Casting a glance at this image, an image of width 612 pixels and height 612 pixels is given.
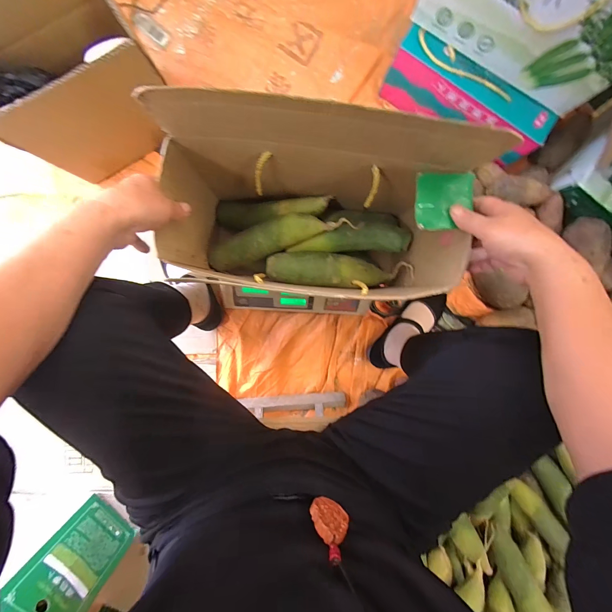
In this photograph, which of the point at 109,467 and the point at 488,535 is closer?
the point at 109,467

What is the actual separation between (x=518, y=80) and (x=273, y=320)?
677 mm

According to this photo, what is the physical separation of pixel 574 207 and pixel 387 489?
2.285 feet

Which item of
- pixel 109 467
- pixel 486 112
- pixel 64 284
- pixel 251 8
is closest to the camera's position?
pixel 64 284

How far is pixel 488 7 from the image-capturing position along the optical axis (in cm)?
49.4

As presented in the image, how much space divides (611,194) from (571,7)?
0.353 metres

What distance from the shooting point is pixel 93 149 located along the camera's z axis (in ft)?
1.905

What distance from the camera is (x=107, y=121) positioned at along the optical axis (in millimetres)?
529

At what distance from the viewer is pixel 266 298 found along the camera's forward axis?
2.213 feet

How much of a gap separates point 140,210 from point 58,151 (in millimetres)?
427

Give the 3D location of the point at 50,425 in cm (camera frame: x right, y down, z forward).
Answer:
(-25.3, 11.8, 29.8)

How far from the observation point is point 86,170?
617mm

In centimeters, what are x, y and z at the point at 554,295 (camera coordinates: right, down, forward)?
(22.4, -0.9, 27.2)

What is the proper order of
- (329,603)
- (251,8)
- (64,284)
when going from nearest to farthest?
1. (329,603)
2. (64,284)
3. (251,8)

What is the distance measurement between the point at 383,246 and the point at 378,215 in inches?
3.32

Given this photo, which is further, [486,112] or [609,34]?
[486,112]

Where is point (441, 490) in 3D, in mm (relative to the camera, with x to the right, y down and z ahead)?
(156, 213, 347)

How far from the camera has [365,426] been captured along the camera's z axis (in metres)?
0.411

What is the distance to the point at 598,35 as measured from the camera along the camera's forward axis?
45.3 cm

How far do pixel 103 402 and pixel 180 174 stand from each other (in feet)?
0.954

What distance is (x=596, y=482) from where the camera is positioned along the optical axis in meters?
0.219

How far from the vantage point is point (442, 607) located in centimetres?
20.7
